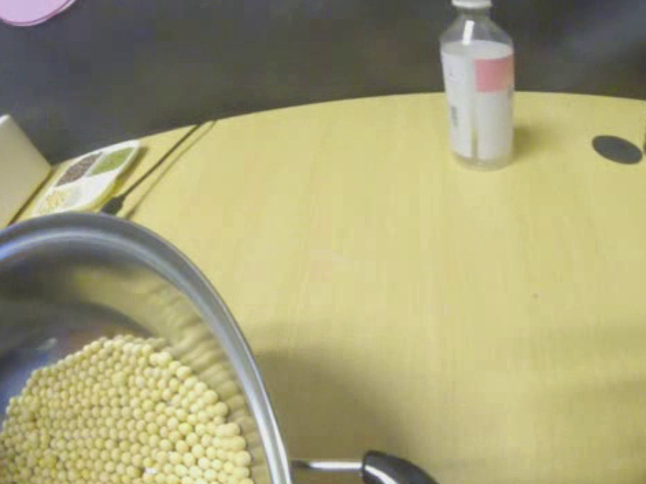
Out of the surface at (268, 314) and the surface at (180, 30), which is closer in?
That would be the surface at (268, 314).
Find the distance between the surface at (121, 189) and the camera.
About 53.4 centimeters.
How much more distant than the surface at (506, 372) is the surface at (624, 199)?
The surface at (624, 199) is 8.8 centimeters farther back.
